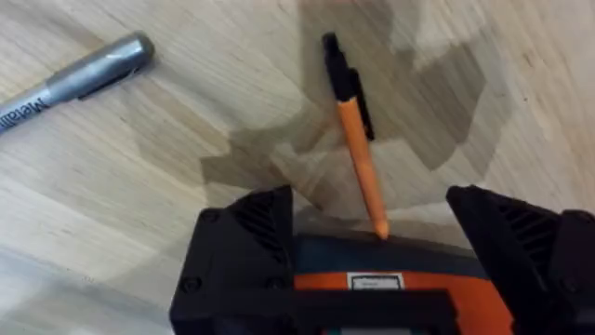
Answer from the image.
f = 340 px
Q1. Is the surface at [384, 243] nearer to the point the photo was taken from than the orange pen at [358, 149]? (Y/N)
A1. N

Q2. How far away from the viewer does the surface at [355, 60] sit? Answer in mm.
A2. It's 169mm away.

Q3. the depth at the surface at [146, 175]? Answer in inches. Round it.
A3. Its depth is about 7in.

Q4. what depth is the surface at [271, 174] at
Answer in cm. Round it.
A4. That's 20cm.

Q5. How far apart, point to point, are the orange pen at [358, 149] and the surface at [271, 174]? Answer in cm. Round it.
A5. Approximately 5cm.

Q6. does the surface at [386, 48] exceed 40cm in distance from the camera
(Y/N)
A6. N

